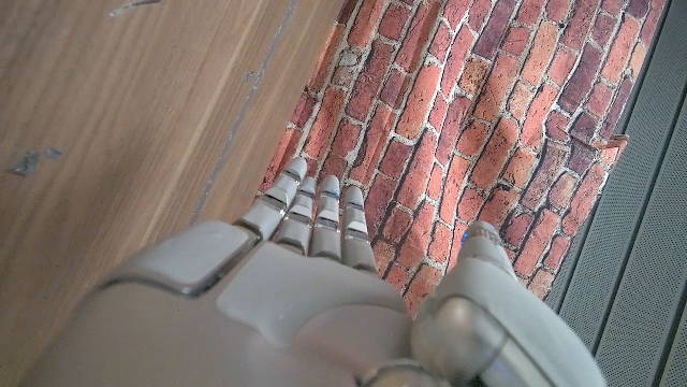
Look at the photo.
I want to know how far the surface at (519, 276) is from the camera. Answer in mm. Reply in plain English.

The surface at (519, 276) sits 674 mm from the camera.

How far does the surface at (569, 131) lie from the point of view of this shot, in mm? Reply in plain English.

The camera is separated from the surface at (569, 131) by 650 mm.

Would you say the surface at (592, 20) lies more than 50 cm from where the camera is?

yes

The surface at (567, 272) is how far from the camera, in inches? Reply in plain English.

From the viewpoint of this photo, the surface at (567, 272) is 48.6 in away.

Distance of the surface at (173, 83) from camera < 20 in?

yes

